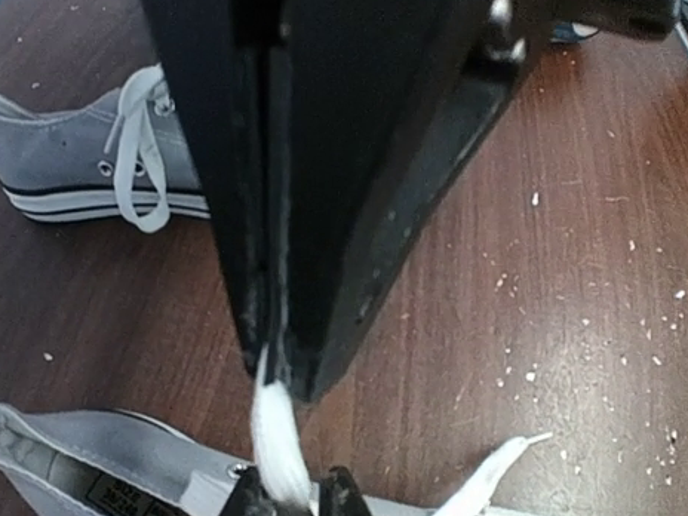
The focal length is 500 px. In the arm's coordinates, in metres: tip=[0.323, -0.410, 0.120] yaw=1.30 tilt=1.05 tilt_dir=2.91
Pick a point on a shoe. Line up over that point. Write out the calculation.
Shoe: at (163, 488)
Going straight down, the gripper lands at: (295, 488)
Offset right in the picture ≈ -0.044 m
Offset up in the picture ≈ 0.003 m
Picture right, in the arm's axes = (cos(yaw), sin(yaw)) = (cos(1.30), sin(1.30)) = (0.267, 0.964)
Picture up, in the arm's axes = (-sin(yaw), cos(yaw)) = (-0.964, 0.267)
Move = offset right × picture right + offset up × picture up = -0.044 × (0.267, 0.964) + 0.003 × (-0.964, 0.267) = (-0.015, -0.042) m
Target = tip + move = (0.323, -0.410) + (-0.015, -0.042) = (0.308, -0.452) m
Length of the move = √((-0.015)² + (-0.042)²) = 0.045 m
Lined up before the move (within 0.02 m)? 0.045 ≥ 0.02, so no
